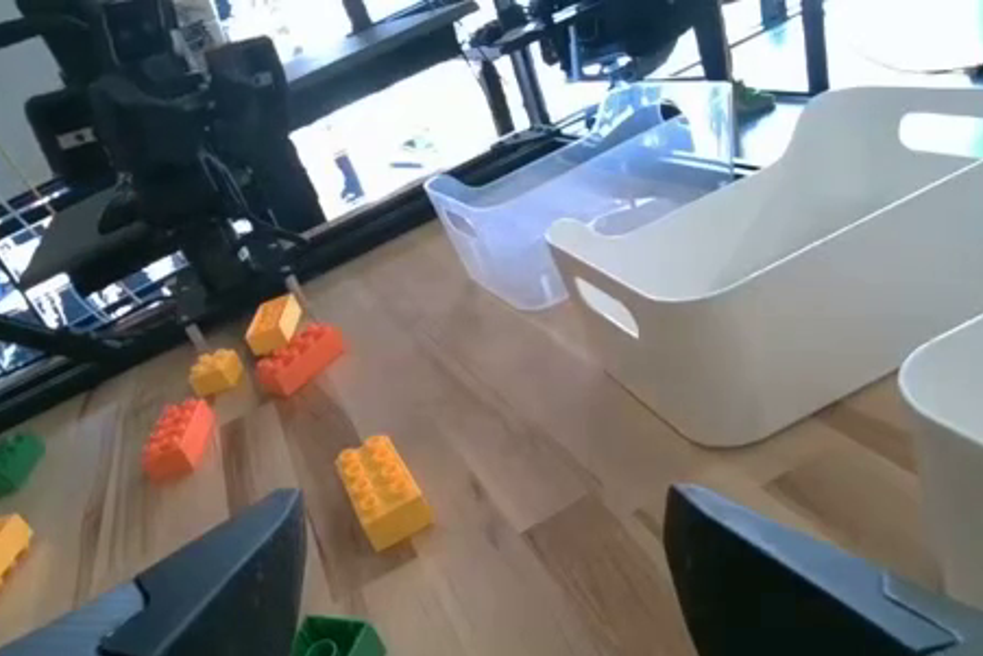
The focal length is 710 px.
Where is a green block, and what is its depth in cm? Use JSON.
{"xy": [3, 476], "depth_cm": 55.8}
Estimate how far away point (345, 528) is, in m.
0.37
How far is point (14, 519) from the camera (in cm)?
46.8
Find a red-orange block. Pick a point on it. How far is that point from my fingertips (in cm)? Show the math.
Where the fingertips would meet: pixel (494, 513), depth ≈ 10.9 cm
Red-orange block: pixel (293, 367), depth ≈ 52.4 cm
Ahead = object depth - fingertip depth = 52.4 - 10.9 = 41.5 cm
Right of the fingertips ≈ -10.9 cm
Down from the fingertips ≈ -3.8 cm
Straight-line distance = √(ahead² + right² + down²) = √(41.5² + (-10.9)² + (-3.8)²) = 43.1 cm
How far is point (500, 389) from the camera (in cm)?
42.7
